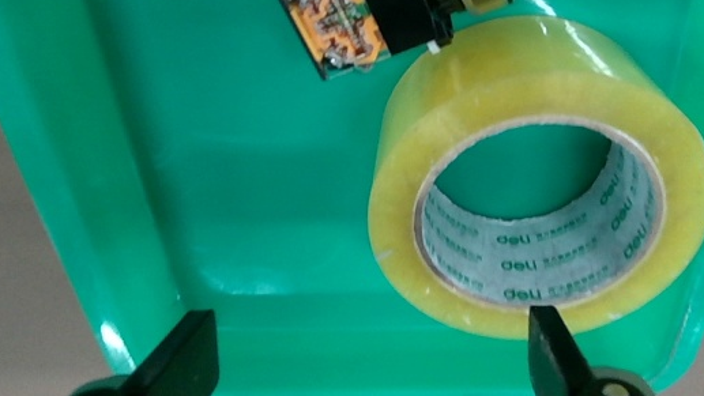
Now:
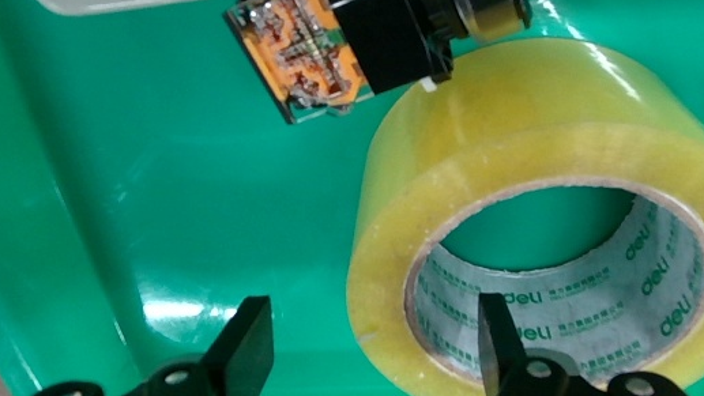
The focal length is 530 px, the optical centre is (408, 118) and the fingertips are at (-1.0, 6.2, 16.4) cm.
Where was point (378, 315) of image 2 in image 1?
[393, 235]
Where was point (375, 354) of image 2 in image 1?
[390, 271]
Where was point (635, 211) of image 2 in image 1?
[608, 165]
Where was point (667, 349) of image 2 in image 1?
[629, 268]
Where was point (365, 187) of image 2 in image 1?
[384, 136]
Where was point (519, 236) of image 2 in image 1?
[511, 187]
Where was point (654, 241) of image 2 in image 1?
[621, 186]
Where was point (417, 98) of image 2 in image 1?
[425, 63]
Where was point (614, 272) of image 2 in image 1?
[591, 216]
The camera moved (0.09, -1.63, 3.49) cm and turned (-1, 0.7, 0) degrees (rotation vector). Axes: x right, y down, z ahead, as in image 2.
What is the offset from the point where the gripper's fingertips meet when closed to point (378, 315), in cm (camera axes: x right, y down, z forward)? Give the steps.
Match in image 1: (393, 235)
Lens distortion: small
Corrected for the turn = (393, 235) rotated by (1, -0.7, 0) degrees = (387, 225)
Disparity in y = 225 - 315 = -90 px
Pixels from centre = 225 - 118 = 107 px
Depth = (focal length * move down - pixels from centre * move ahead) / disparity = (530 * (-1.63) - 107 * 3.49) / (-90) = (-863.9 - 373.43) / (-90) = -1237.33 / (-90) = 13.7 cm
Right of the camera = (x - centre x) * depth / focal length = (378 - 408) * 13.7 / 530 = -0.8 cm
Down from the camera = (y - centre y) * depth / focal length = (315 - 118) * 13.7 / 530 = 5.1 cm
From the fingertips = (right, down, depth) - fingertips = (-0.8, 5.1, 13.7) - (-1.0, 6.2, 16.4) = (0.2, -1.1, -2.7) cm
Between the fingers? maybe
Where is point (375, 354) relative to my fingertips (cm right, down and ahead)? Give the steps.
Match in image 1: (390, 271)
Lens distortion: small
Corrected for the turn = (390, 271) rotated by (1, -0.7, 0) degrees = (384, 261)
Disparity in y = 261 - 354 = -93 px
Pixels from centre = 261 - 118 = 143 px
Depth = (focal length * move down - pixels from centre * move ahead) / disparity = (530 * (-1.63) - 143 * 3.49) / (-93) = (-863.9 - 499.07) / (-93) = -1362.97 / (-93) = 14.7 cm
Right of the camera = (x - centre x) * depth / focal length = (375 - 408) * 14.7 / 530 = -0.9 cm
Down from the camera = (y - centre y) * depth / focal length = (354 - 118) * 14.7 / 530 = 6.5 cm
From the fingertips = (right, down, depth) - fingertips = (-0.9, 6.5, 14.7) - (-1.0, 6.2, 16.4) = (0.1, 0.3, -1.7) cm
Between the fingers? yes
